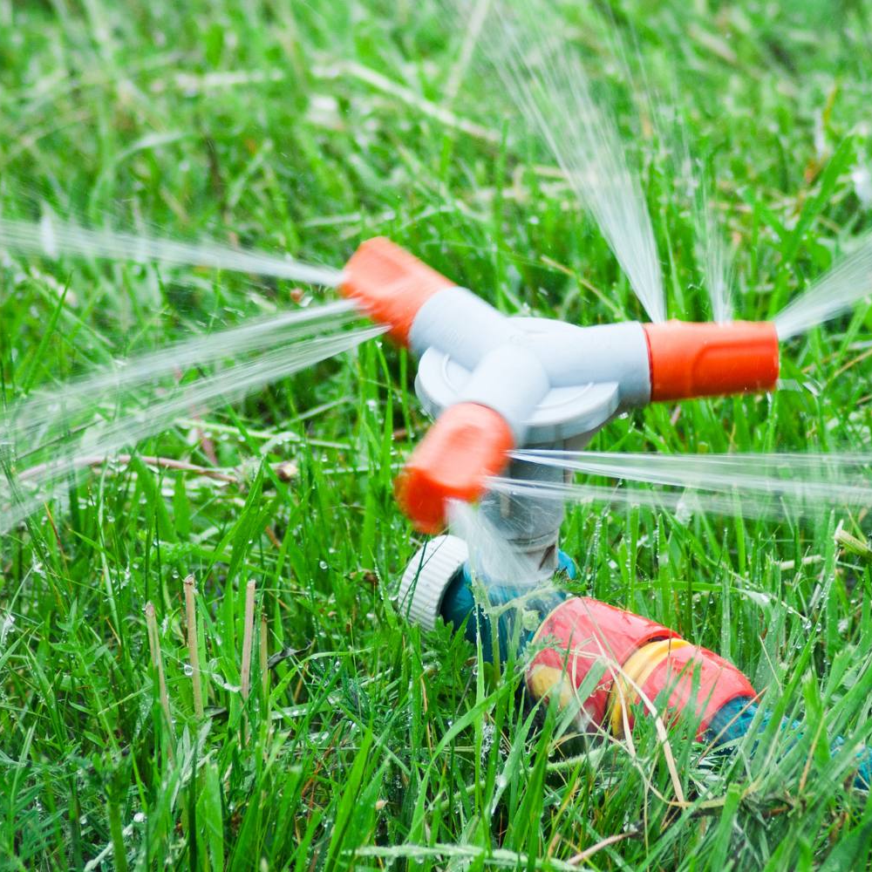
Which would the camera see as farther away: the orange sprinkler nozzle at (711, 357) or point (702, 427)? point (702, 427)
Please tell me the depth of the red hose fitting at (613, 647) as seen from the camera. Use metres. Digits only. 0.613
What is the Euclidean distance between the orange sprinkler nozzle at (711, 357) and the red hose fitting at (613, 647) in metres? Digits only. 0.092
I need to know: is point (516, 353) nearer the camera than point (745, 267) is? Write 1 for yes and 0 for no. 1
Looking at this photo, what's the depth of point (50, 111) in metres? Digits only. 1.085
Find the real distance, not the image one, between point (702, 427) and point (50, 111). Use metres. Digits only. 0.483
